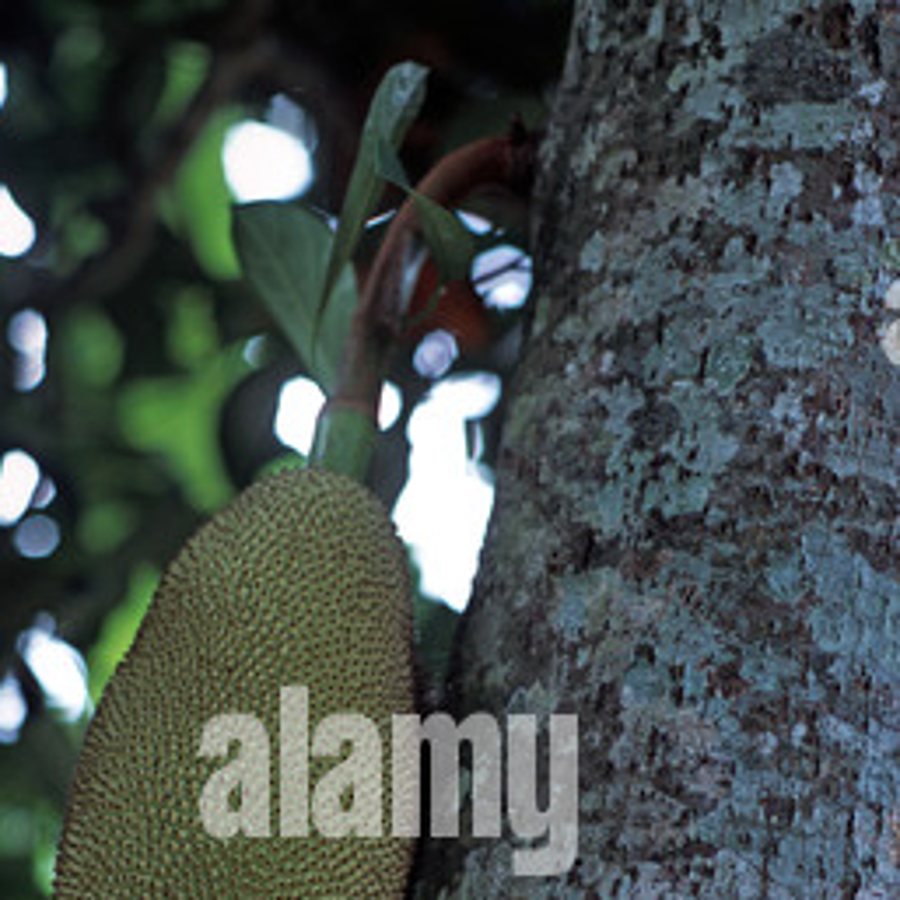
Need depth of the green leaf seen at [369, 155] from the camera. [feet] Roughly is fine. 5 feet
